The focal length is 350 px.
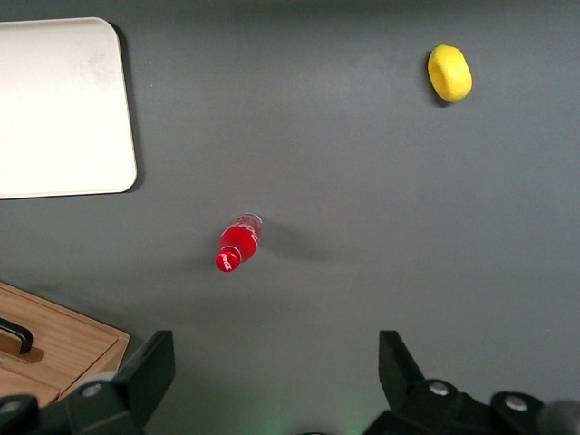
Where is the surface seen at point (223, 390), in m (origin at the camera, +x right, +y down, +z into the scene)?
(-0.136, 0.331, 0.667)

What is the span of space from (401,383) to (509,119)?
2.003ft

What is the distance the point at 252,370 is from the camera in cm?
65.9

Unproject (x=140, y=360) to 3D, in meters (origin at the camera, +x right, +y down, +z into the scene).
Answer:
(-0.051, 0.047, 0.115)

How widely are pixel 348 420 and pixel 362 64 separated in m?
0.655

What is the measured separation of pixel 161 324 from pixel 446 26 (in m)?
0.705

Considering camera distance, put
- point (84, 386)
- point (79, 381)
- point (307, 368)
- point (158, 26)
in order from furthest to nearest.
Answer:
point (307, 368) → point (158, 26) → point (79, 381) → point (84, 386)

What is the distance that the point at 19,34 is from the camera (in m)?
0.550

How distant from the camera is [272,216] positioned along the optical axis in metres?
0.605

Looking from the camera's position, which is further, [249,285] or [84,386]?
[249,285]

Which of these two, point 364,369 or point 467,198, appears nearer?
point 467,198

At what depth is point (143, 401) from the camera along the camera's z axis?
0.113 meters

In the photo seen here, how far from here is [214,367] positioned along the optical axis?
658 mm

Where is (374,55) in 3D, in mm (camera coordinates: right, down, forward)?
(129, -261, 557)

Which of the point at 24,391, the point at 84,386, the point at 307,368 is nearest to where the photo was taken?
the point at 84,386

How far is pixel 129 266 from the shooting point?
2.041 ft

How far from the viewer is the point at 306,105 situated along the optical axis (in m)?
0.572

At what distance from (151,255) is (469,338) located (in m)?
0.603

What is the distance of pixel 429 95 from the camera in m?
0.569

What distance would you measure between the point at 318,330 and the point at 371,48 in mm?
493

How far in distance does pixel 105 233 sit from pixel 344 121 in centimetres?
45.6

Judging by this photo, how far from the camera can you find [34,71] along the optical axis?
1.837 feet
